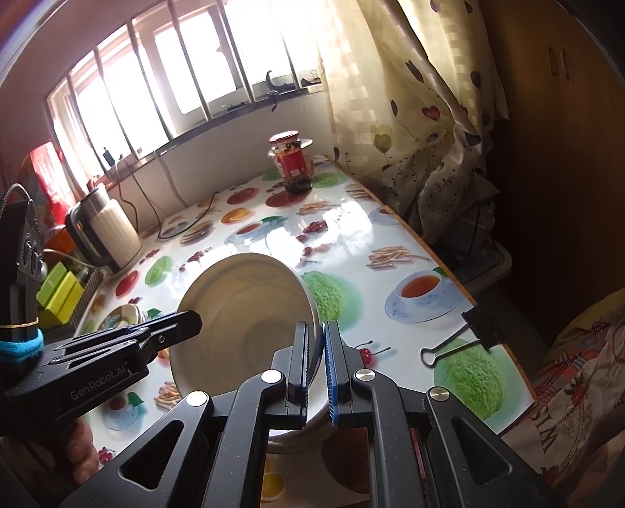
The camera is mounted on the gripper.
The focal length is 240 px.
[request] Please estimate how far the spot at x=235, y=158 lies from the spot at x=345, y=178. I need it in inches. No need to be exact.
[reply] 14 in
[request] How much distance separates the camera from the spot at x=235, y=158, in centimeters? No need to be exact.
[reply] 66 cm
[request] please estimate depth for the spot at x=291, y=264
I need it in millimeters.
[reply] 351 mm
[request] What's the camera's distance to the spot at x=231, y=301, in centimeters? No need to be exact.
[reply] 16 cm
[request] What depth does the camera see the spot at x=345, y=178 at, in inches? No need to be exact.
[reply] 21 in
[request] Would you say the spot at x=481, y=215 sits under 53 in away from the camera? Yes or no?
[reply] yes
